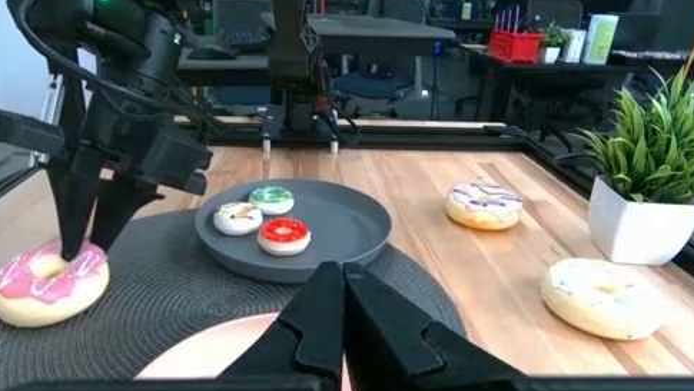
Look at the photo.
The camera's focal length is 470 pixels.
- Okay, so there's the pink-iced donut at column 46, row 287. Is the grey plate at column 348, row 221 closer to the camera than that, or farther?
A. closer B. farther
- B
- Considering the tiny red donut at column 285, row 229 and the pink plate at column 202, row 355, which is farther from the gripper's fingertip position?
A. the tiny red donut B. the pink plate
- A
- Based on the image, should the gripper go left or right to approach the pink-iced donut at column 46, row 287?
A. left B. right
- A
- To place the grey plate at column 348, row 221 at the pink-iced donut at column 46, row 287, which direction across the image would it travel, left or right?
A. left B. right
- A
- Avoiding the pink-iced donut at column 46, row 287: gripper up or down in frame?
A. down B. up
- B
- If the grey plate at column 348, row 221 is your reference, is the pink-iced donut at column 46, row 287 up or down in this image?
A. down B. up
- A
